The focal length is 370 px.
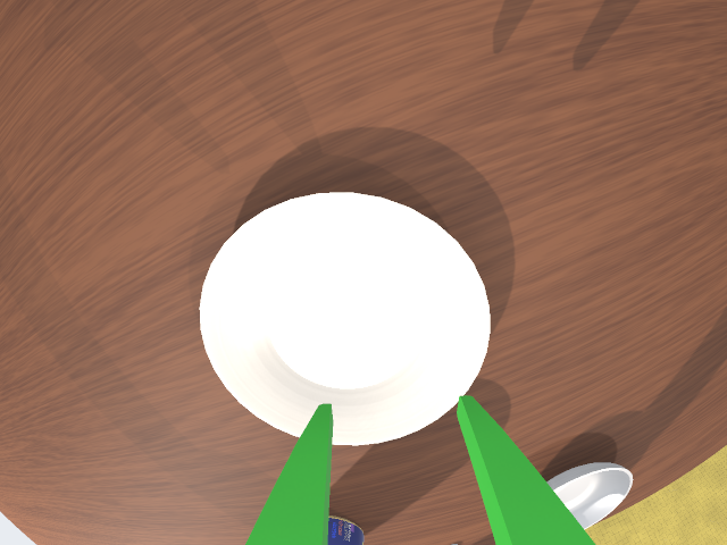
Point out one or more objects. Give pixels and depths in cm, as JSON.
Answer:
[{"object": "bowl", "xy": [592, 489], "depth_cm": 26.1}, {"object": "plate", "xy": [344, 317], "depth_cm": 19.5}]

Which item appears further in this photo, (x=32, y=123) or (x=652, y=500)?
(x=652, y=500)

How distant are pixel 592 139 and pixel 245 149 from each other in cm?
17.6

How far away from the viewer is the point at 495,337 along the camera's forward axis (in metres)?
0.203

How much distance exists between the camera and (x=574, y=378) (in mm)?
215

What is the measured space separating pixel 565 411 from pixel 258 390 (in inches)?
8.20

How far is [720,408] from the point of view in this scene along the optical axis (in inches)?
9.37

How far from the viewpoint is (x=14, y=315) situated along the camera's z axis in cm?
20.9

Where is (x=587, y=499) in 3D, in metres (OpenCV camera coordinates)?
(0.214, 0.217, 0.264)

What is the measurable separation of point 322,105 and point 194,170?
0.072m

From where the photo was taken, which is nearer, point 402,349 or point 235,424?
point 402,349

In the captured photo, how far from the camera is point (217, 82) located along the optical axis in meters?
0.155

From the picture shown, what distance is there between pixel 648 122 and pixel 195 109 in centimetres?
24.2

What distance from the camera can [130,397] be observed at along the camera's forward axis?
0.756 feet

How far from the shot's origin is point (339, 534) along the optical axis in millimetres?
254

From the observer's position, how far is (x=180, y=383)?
0.221m

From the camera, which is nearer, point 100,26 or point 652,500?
point 100,26

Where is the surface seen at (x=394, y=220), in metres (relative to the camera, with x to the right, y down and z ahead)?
(0.014, -0.023, 0.162)
